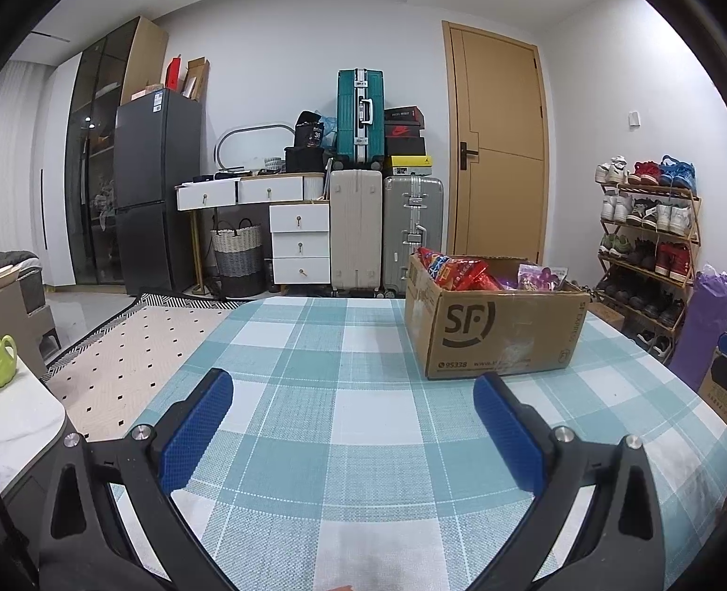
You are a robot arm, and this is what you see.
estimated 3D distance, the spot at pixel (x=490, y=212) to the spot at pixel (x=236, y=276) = 2.39 m
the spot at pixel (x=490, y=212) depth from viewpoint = 2.57 m
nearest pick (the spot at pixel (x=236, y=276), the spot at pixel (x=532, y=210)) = the spot at pixel (x=236, y=276)
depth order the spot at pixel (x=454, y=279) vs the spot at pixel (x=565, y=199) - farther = the spot at pixel (x=565, y=199)
